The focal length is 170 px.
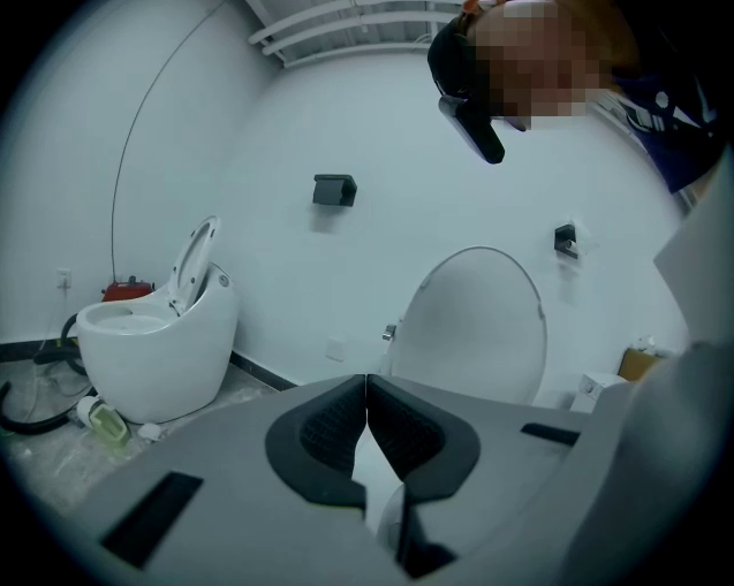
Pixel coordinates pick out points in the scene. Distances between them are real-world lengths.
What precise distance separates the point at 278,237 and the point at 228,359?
670 mm

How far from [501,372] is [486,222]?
2.043 ft

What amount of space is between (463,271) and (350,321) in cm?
52.6

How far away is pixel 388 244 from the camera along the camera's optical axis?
2.425 ft

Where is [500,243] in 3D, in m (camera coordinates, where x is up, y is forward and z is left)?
(0.215, 0.637, -0.583)

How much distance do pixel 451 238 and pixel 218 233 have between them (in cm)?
94.7

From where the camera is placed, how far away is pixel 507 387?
32.6 centimetres

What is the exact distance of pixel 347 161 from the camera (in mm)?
776

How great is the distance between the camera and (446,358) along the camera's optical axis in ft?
1.221

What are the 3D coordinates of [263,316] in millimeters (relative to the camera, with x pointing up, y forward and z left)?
(-131, 888, 581)

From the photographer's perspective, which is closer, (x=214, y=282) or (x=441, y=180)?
(x=214, y=282)

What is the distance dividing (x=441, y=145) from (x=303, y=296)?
3.397 ft

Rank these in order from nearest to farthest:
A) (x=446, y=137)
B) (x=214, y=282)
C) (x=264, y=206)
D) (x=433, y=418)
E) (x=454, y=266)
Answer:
(x=433, y=418) < (x=454, y=266) < (x=214, y=282) < (x=446, y=137) < (x=264, y=206)

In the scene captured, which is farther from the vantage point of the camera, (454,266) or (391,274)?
(391,274)

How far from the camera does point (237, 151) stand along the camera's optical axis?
0.972 meters

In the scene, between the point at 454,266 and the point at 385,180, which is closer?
the point at 454,266

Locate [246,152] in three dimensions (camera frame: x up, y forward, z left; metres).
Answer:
(1.079, 0.948, 0.926)

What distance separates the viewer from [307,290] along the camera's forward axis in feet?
2.704

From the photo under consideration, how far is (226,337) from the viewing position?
0.612 metres

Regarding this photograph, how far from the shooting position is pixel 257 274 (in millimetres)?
897

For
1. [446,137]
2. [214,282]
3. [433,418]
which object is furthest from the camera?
[446,137]

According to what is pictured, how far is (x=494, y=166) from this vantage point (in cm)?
62.5

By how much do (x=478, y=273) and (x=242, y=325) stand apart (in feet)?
3.935
